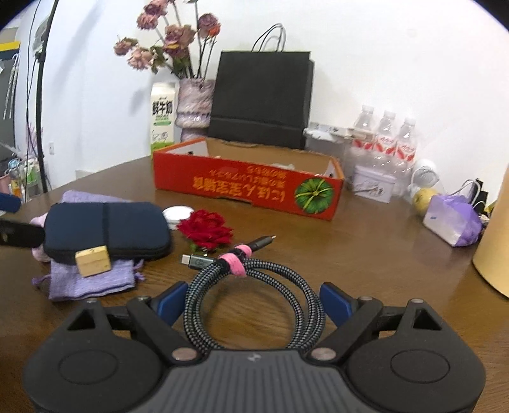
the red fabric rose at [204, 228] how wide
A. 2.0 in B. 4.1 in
A
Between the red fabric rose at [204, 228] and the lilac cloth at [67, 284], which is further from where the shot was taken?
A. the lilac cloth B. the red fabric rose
B
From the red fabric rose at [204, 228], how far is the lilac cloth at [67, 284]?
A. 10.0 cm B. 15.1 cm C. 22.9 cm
B
